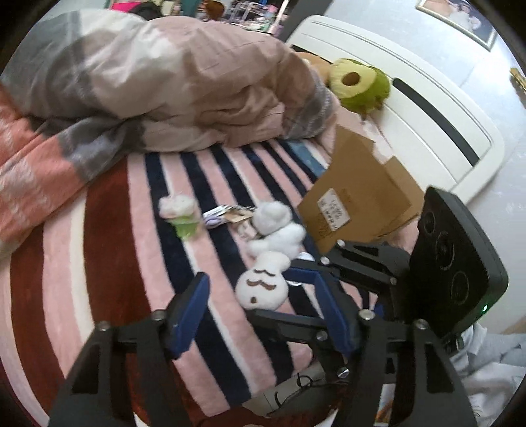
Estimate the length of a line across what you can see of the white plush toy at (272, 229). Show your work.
Actual span: about 7.2 cm
Endpoints: (254, 227), (305, 235)
Span in the image = sqrt((305 - 254)^2 + (235 - 227)^2) = 52 px
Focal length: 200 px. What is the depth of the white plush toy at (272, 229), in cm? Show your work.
Distance from the camera = focal length * actual span / span in the image = 200 * 7.2 / 52 = 27.7 cm
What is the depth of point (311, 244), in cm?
33.7
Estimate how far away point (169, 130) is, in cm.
30.6
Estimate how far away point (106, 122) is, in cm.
21.6
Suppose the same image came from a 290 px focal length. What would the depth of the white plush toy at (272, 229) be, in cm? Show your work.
Distance from the camera = focal length * actual span / span in the image = 290 * 7.2 / 52 = 40.2 cm
